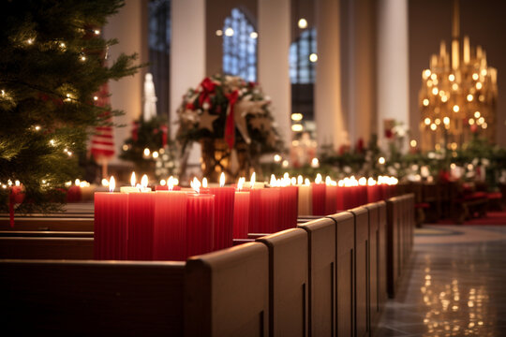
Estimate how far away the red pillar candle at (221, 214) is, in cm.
208.2
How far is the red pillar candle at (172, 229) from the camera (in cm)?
186.0
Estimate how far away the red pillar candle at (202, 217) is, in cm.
188.3
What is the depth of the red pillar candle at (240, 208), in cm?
246.5
